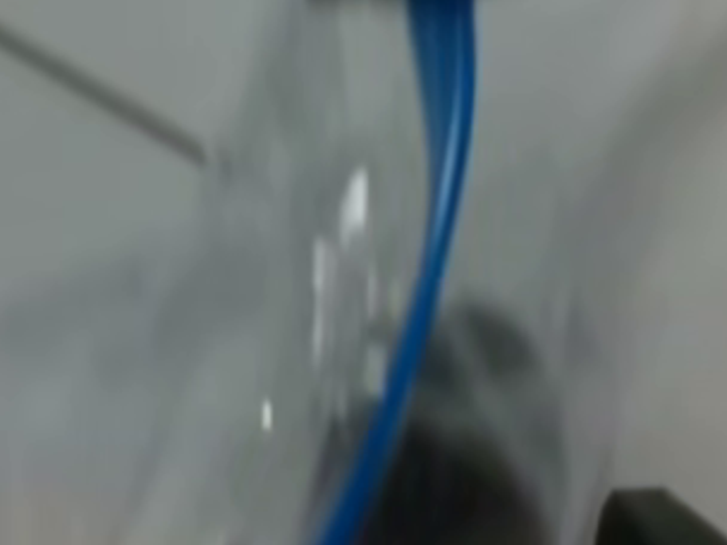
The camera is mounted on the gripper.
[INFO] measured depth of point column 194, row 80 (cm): 39.7
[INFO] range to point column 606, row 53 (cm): 34.2
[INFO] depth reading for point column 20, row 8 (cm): 38.7
